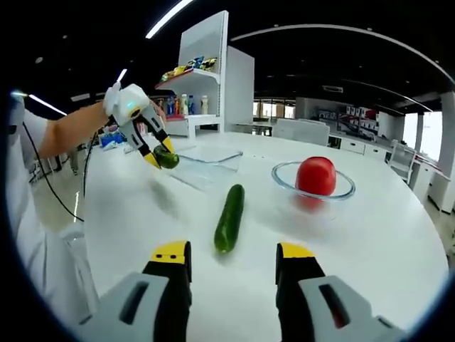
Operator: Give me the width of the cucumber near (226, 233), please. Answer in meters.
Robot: Roughly 0.030 m.
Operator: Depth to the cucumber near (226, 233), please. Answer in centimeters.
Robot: Somewhere near 17.7 cm.
